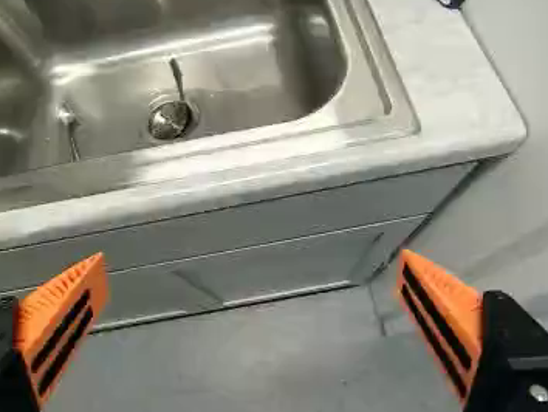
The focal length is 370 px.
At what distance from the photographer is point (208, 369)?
3.620 feet

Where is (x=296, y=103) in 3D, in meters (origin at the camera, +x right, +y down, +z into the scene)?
(0.037, -0.177, 0.627)

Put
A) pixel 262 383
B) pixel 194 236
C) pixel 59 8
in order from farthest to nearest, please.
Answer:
pixel 262 383
pixel 59 8
pixel 194 236

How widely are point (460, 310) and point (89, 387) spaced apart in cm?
123.5

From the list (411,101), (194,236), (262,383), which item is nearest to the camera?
(411,101)

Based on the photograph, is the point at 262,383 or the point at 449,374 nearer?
the point at 449,374

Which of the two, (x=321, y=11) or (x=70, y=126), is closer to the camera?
(x=321, y=11)

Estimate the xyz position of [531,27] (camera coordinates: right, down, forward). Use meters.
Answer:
(0.225, -0.157, 0.326)

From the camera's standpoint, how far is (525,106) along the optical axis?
14.05 inches

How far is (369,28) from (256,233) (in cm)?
28.5

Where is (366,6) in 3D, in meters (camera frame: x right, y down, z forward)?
(0.109, -0.236, 0.430)

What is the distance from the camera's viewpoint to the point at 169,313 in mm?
1037

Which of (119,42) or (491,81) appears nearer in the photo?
(491,81)

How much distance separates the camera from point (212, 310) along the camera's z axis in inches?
43.89

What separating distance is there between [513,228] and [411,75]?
0.648ft

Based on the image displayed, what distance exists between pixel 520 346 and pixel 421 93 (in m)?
0.318

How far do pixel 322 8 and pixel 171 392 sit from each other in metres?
1.063

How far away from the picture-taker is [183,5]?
659 mm

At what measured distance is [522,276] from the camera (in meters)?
0.420

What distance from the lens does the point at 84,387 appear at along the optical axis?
109.3 centimetres

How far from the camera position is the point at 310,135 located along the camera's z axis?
0.376 metres

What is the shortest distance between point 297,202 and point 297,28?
349mm

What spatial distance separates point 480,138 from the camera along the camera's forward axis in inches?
14.41
